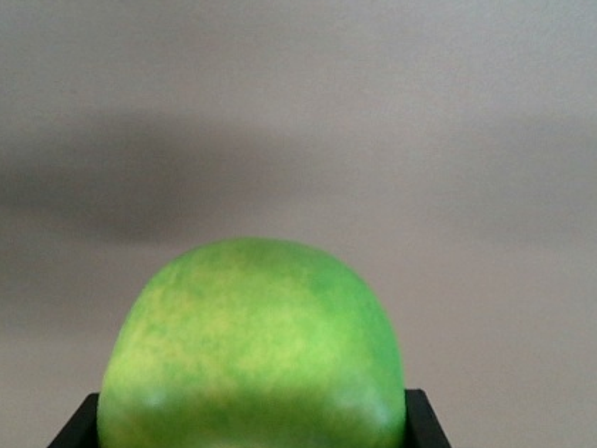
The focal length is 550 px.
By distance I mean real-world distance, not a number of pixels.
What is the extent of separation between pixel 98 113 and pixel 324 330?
0.744 feet

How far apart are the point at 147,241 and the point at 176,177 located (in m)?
0.050

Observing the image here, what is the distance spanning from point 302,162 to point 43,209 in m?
0.160

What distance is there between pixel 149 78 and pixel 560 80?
21.8 cm

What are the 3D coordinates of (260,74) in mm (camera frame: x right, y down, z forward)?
(-20, -79, 289)

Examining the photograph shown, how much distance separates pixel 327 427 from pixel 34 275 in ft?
0.974

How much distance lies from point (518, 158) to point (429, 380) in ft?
0.580

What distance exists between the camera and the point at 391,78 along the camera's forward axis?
29.0 cm

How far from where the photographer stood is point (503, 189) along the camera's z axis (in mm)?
322

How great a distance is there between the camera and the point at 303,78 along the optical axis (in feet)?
0.952

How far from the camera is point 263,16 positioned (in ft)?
0.899

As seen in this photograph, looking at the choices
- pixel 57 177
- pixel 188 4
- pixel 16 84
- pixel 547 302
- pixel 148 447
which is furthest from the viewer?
pixel 547 302

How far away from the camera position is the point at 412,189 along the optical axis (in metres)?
0.323

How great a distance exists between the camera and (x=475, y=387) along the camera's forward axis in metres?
0.403

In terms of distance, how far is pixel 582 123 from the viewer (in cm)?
30.0

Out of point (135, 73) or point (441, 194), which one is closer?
point (135, 73)

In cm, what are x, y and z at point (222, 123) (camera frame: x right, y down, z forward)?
(-4.2, -5.6, 30.3)

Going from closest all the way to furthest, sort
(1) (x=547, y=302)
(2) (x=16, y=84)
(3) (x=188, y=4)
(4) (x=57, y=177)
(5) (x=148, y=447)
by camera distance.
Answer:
(5) (x=148, y=447)
(3) (x=188, y=4)
(2) (x=16, y=84)
(4) (x=57, y=177)
(1) (x=547, y=302)

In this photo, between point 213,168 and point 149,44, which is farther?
point 213,168

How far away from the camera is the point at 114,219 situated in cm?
33.5

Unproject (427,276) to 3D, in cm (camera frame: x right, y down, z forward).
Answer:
(8.2, 3.4, 35.4)

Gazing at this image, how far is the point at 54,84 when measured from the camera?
0.293 meters

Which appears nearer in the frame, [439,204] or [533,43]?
[533,43]
